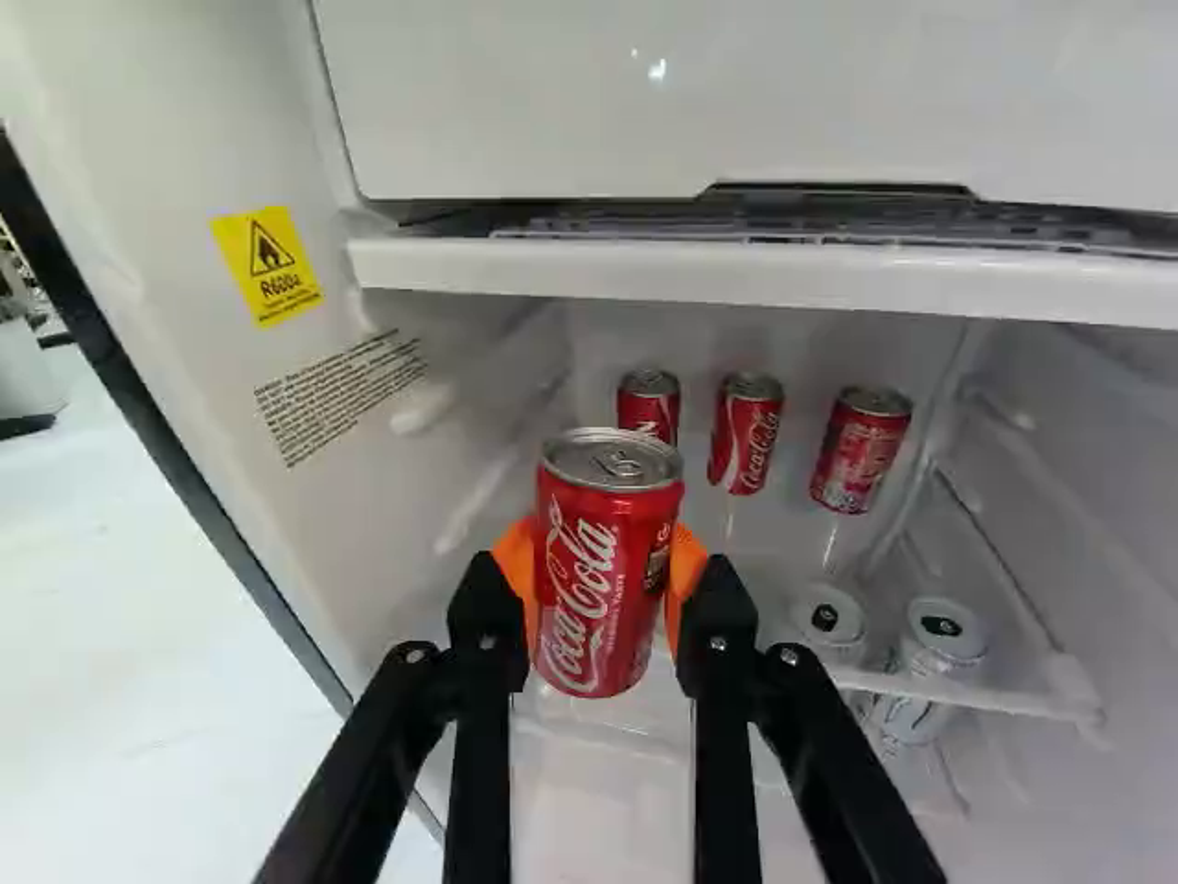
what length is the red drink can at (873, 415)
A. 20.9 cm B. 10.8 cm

B.

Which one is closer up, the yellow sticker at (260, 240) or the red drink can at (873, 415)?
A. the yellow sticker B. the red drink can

A.

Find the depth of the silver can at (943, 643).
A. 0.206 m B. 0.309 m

B.

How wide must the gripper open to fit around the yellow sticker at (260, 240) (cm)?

2.5 cm

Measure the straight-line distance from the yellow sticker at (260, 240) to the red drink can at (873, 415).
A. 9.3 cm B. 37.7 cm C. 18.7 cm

B.

